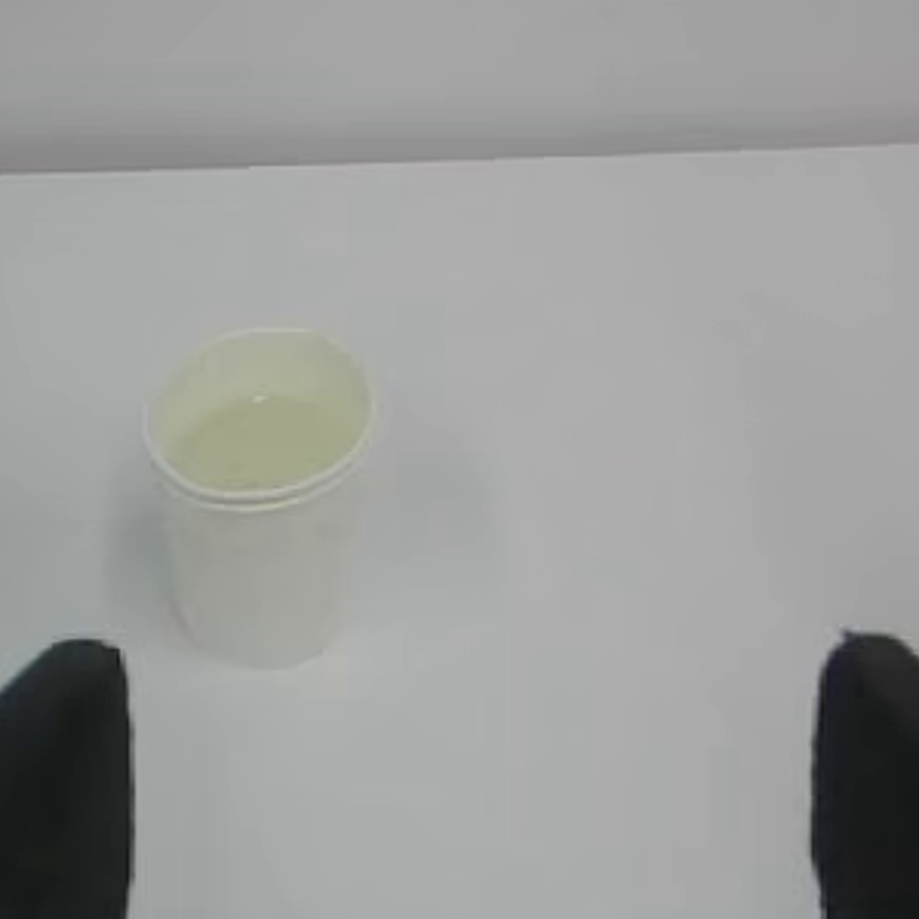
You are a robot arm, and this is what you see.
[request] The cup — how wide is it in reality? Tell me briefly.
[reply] It measures about 5.2cm.
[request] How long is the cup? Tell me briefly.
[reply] It measures roughly 9.6cm.
